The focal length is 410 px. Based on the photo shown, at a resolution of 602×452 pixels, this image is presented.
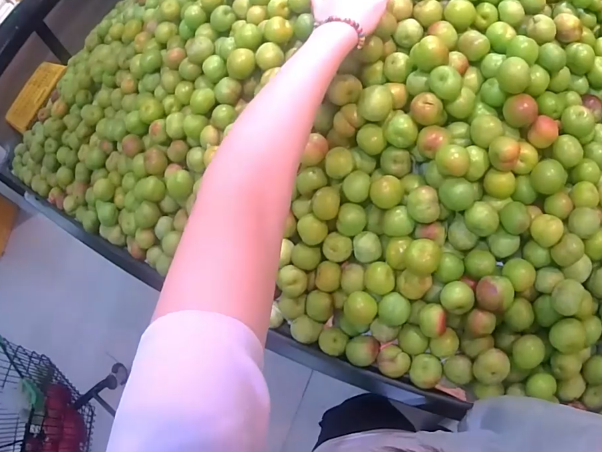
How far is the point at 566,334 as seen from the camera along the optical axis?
368 millimetres

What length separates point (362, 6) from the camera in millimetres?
423

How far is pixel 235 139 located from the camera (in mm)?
295

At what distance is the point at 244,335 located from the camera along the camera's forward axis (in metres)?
0.217

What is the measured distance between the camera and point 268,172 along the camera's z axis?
0.983 feet

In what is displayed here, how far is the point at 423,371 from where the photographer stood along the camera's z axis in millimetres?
449

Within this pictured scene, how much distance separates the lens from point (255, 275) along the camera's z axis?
10.36 inches

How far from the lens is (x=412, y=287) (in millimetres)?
458
